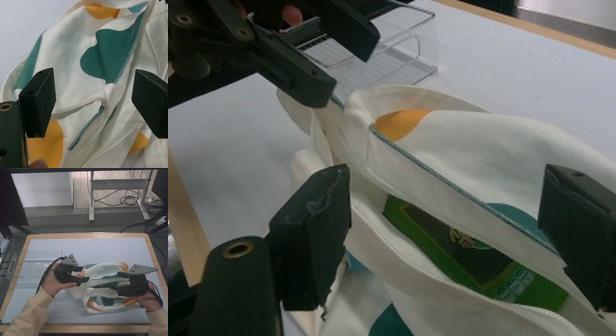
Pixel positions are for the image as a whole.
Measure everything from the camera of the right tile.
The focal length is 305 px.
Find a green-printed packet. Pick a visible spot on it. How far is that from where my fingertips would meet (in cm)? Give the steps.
Where the fingertips would meet: pixel (443, 185), depth ~ 11.2 cm
Green-printed packet: pixel (465, 263), depth ~ 22.0 cm
Ahead = object depth - fingertip depth = 22.0 - 11.2 = 10.8 cm
Right of the fingertips ~ 2.4 cm
Down from the fingertips ~ 6.3 cm
Total distance = sqrt(ahead**2 + right**2 + down**2) = sqrt(10.8**2 + 2.4**2 + 6.3**2) = 12.7 cm
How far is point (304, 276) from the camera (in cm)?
6.9
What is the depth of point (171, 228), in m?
0.30
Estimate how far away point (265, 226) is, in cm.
28.7
